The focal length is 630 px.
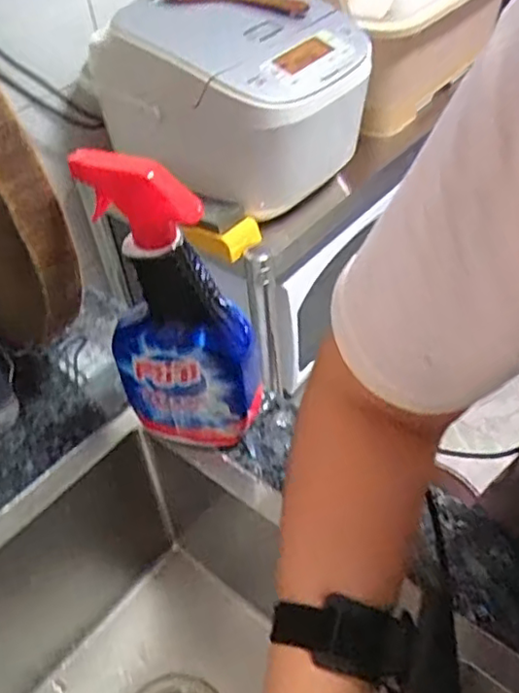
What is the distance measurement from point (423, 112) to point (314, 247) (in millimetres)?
366

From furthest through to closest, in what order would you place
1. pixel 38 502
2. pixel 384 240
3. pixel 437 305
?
1. pixel 38 502
2. pixel 384 240
3. pixel 437 305

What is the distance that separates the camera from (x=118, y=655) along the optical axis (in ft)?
2.232

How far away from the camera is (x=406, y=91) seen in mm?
977

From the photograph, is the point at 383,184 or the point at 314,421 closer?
the point at 314,421

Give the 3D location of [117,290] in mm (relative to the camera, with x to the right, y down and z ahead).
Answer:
(-284, -113, 1243)

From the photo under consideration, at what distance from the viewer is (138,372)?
0.541 metres

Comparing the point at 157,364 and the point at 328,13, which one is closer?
the point at 157,364

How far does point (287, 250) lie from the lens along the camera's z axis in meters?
0.829

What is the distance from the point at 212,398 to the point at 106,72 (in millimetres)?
532

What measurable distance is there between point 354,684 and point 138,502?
50.8 cm

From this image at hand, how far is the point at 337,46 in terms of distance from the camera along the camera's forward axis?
773 millimetres

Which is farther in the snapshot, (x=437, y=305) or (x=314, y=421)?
(x=314, y=421)

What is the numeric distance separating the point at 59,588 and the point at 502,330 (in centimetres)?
65.7

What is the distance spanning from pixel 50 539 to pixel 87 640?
0.124 metres

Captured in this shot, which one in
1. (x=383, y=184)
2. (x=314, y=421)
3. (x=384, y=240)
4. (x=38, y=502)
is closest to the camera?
(x=384, y=240)

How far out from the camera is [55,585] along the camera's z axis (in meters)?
0.745

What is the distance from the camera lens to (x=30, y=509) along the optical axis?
22.14 inches

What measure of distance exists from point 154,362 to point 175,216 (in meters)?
0.139

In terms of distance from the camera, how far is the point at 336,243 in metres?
0.965

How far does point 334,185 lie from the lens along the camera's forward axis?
0.898 meters

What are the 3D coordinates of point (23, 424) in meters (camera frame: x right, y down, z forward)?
(-0.238, 0.078, 0.632)

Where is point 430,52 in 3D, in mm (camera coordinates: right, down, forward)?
(267, -460, 973)
